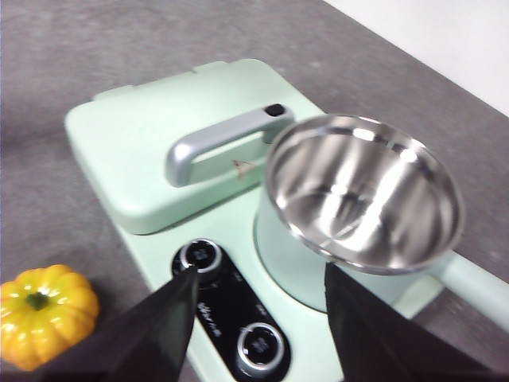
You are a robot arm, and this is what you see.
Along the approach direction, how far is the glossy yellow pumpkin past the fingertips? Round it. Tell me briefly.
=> 0.13 m from the fingertips.
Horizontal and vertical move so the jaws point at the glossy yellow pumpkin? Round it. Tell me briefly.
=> 0.17 m left and 0.12 m down to line up with the glossy yellow pumpkin.
